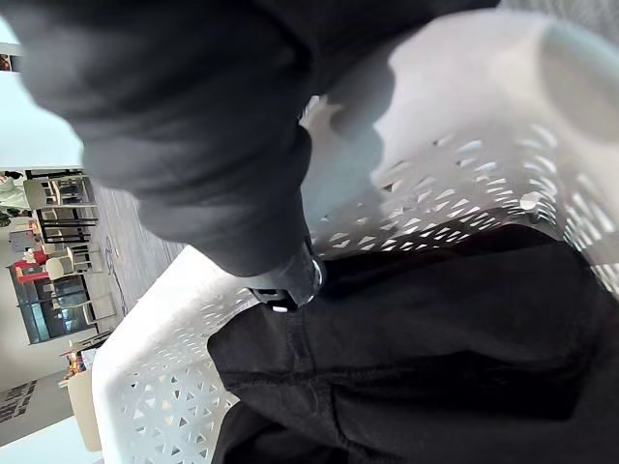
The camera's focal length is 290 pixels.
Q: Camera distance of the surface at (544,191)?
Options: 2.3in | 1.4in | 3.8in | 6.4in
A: 3.8in
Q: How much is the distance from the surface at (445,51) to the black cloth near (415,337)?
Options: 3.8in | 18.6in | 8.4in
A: 3.8in
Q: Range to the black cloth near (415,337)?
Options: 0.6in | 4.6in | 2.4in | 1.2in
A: 4.6in
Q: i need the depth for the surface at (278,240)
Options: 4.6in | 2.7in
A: 2.7in
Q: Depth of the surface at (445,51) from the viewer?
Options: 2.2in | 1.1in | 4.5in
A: 2.2in
